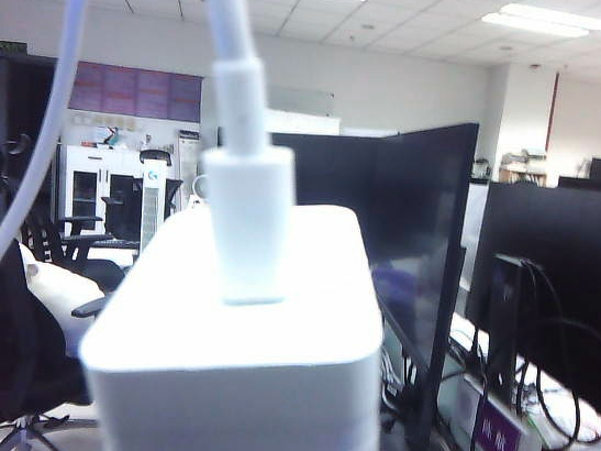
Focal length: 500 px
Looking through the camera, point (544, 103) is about 6.632 m away.
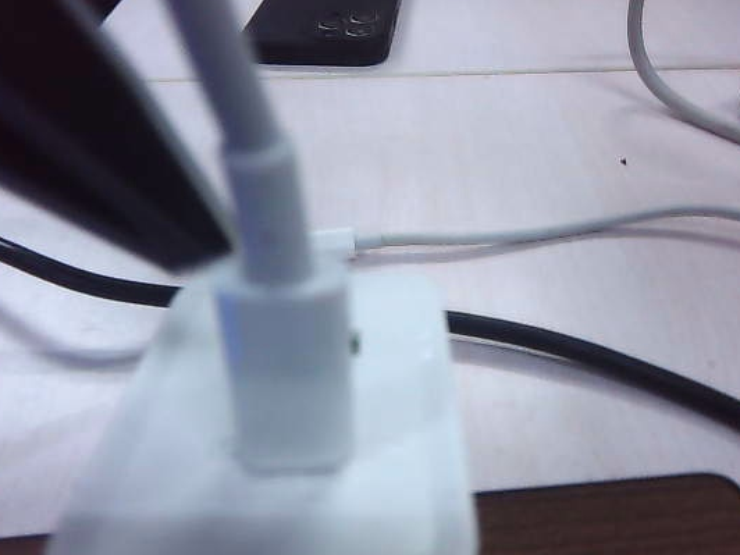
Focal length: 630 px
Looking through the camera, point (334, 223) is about 0.257 m away.
